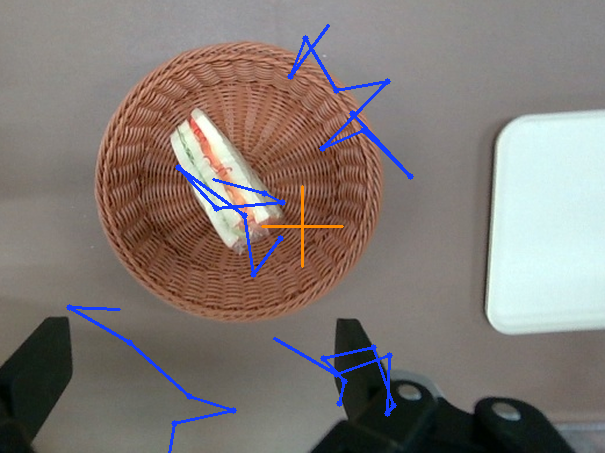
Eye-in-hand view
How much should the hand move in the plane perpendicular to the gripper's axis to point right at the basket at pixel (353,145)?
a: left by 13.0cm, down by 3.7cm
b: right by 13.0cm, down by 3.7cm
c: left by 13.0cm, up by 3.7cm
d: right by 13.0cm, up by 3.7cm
d
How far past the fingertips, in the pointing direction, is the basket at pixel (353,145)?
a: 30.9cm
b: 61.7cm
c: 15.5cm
a
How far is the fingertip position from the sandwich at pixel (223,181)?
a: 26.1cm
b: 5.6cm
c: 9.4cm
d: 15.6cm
a
